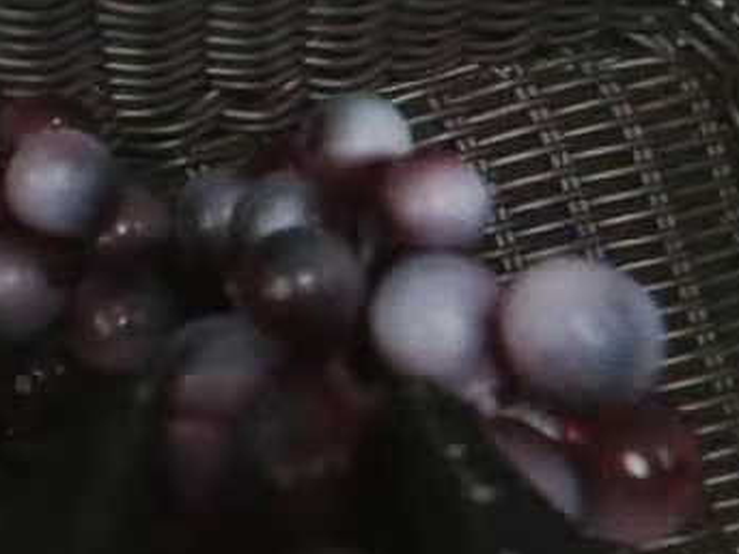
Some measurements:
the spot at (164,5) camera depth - 19.1 cm
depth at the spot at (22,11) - 18.2 cm
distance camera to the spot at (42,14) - 18.3 cm
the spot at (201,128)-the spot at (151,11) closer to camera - the spot at (151,11)
